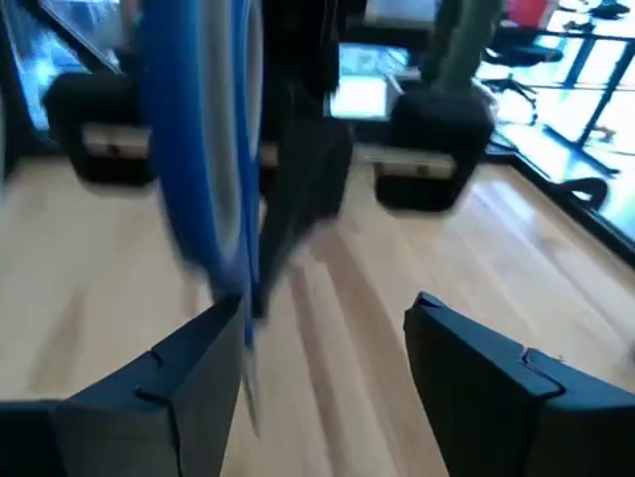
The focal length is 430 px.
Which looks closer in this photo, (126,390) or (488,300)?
(126,390)

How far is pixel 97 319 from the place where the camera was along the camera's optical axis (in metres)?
0.353

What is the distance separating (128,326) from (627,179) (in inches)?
130.30

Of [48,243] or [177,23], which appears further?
[48,243]

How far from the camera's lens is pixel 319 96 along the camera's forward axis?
0.630 ft

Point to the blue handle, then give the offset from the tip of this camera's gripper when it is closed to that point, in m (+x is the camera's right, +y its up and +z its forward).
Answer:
(209, 158), offset (-0.023, 0.033, -0.033)

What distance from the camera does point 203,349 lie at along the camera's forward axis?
0.239 ft

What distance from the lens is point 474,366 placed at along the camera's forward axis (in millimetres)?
77

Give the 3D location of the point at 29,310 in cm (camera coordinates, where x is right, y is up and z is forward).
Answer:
(-24.5, -6.1, 35.0)

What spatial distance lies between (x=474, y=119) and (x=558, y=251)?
1.369 feet

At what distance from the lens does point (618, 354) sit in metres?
0.413

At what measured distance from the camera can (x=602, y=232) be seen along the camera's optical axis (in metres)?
0.569

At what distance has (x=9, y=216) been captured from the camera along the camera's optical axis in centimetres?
44.4

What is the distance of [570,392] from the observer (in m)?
0.064

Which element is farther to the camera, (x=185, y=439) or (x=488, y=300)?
(x=488, y=300)

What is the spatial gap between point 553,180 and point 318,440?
0.531 metres

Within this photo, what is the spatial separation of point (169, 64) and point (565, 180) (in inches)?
26.59

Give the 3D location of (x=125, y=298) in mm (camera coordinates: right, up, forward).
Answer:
(-173, -54, 377)
